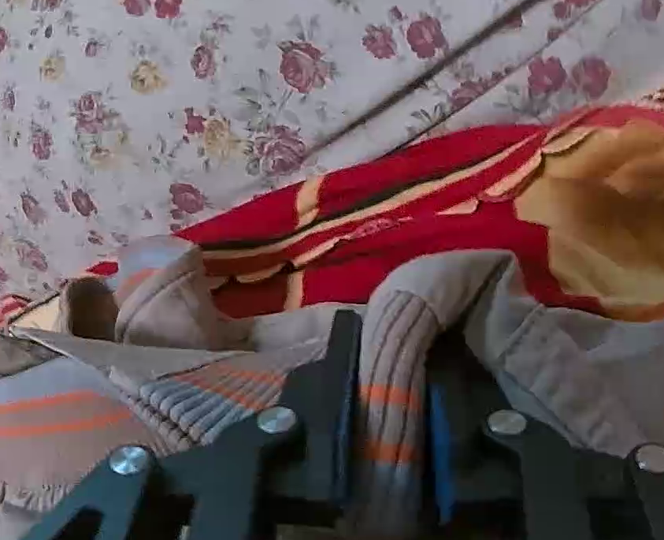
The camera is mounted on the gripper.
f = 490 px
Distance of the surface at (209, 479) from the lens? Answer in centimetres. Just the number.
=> 7.5
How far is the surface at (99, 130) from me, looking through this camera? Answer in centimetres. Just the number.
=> 29.2
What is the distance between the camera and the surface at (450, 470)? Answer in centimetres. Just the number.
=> 7.6
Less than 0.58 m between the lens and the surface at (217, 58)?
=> yes
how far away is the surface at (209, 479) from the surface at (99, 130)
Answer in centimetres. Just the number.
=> 28.6
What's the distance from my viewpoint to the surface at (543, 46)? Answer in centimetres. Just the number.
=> 20.4
